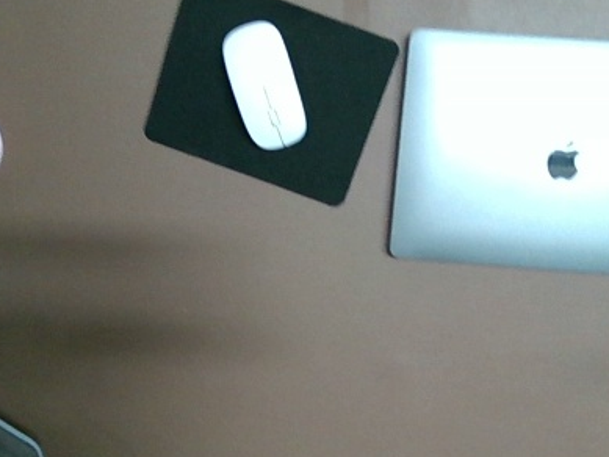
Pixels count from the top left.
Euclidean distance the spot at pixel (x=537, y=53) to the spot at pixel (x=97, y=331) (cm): 51
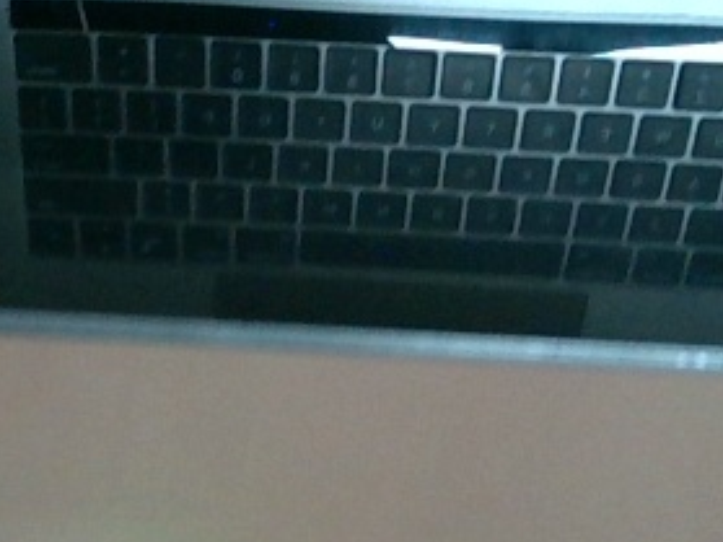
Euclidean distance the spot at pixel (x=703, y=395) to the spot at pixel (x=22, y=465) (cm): 30
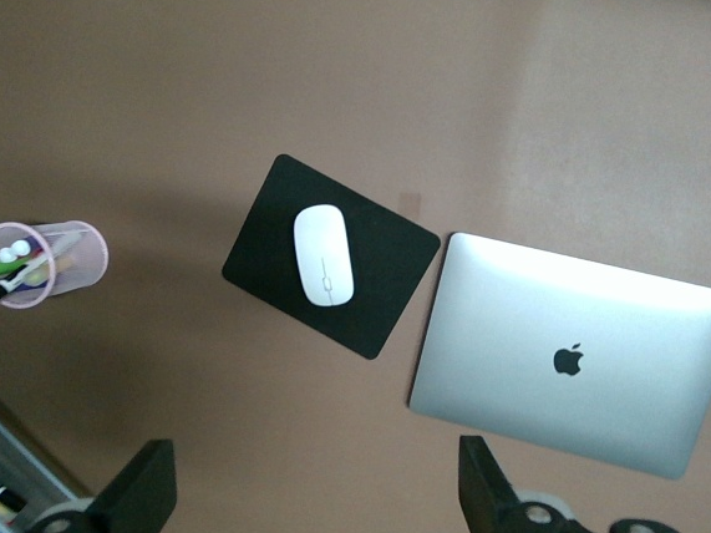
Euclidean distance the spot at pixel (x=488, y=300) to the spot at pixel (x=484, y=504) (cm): 42
